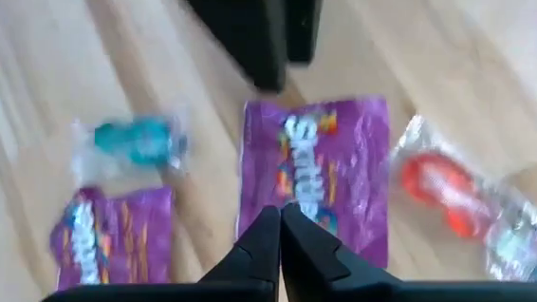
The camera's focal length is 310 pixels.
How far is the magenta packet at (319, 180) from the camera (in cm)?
15.0
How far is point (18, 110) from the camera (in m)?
0.19
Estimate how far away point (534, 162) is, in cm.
13.5
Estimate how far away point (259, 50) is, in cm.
10.4
